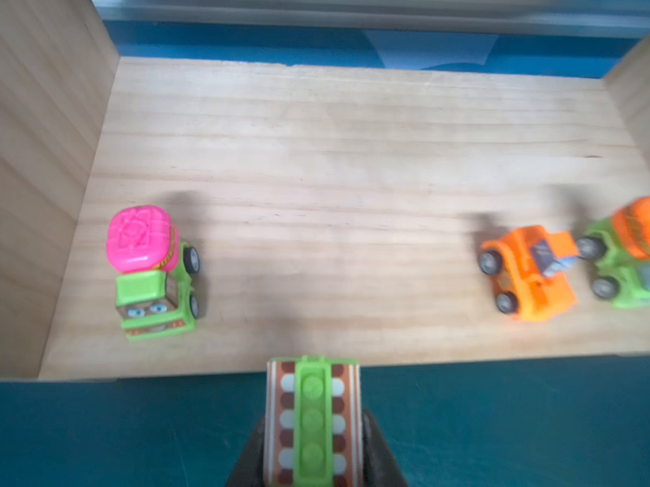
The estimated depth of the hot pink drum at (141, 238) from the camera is 111 mm.
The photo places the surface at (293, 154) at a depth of 176 mm.
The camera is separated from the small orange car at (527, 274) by 141 mm.
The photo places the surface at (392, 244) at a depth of 160 mm.
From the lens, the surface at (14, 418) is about 150 mm away.
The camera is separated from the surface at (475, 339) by 144 mm.
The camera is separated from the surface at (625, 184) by 202 mm.
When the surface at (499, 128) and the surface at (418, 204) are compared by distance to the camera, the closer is the surface at (418, 204).
